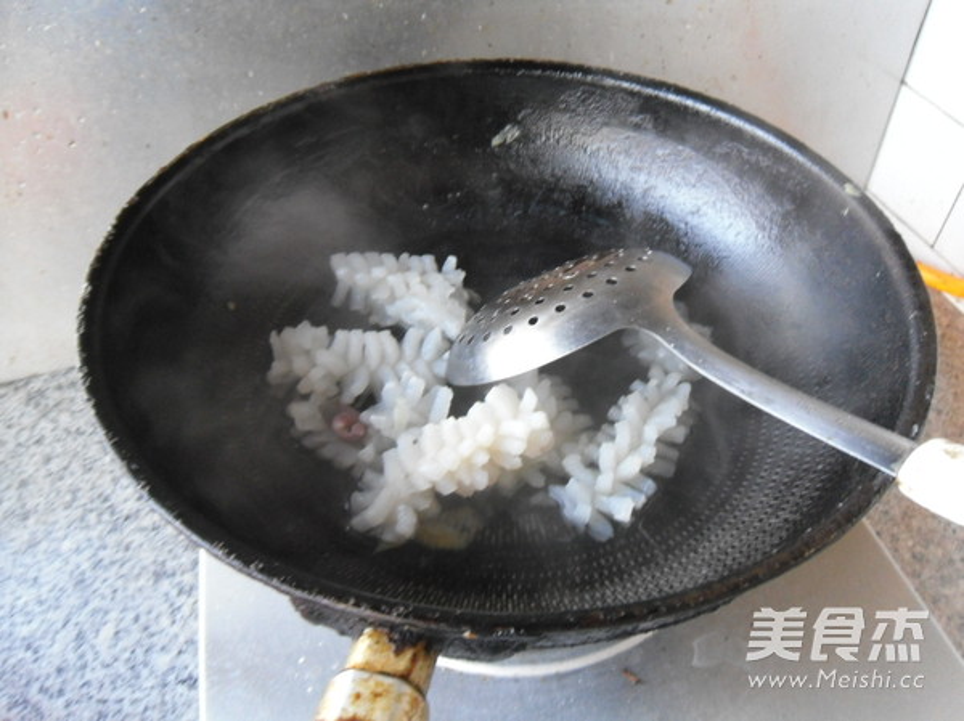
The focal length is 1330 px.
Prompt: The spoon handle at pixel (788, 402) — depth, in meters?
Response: Maybe 0.476 m.

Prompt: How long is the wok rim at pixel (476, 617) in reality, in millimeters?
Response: Looks like 272 mm.

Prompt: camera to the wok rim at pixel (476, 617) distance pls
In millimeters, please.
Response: I'd estimate 415 mm.

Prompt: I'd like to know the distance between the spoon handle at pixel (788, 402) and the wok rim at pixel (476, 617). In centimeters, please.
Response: Approximately 14.3 cm.

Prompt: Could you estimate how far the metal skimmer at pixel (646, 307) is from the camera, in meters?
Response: It's about 0.542 m away.

